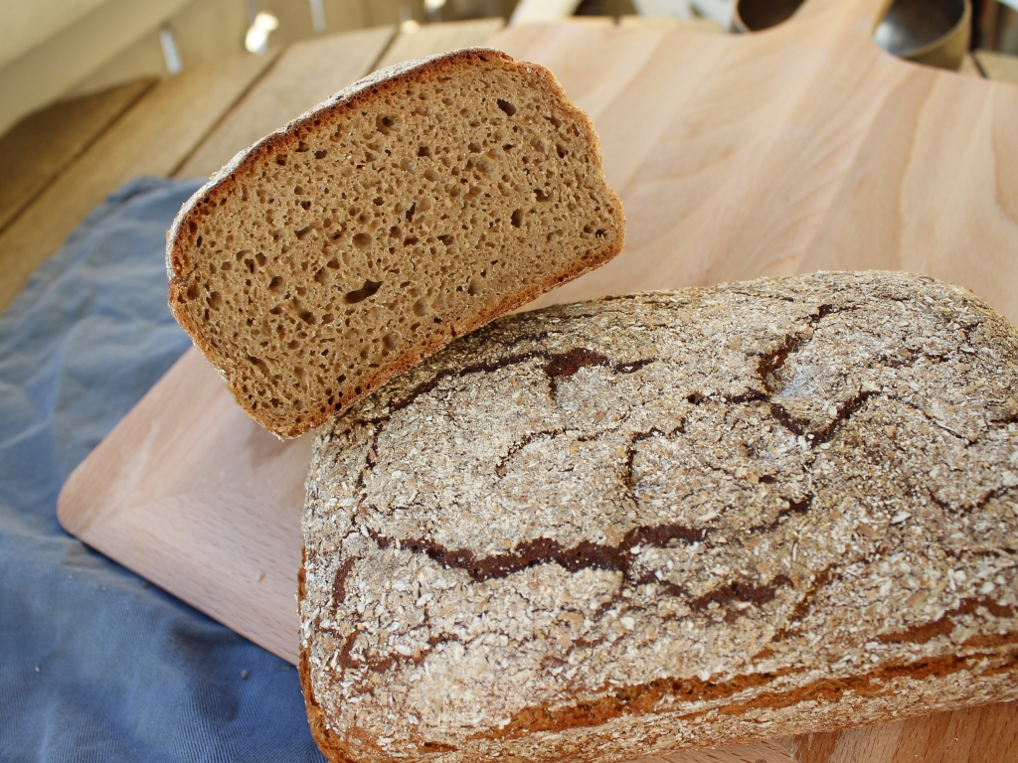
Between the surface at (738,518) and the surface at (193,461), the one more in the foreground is the surface at (738,518).
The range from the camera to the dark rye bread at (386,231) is 28.2 cm.
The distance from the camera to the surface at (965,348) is 27.2 cm.
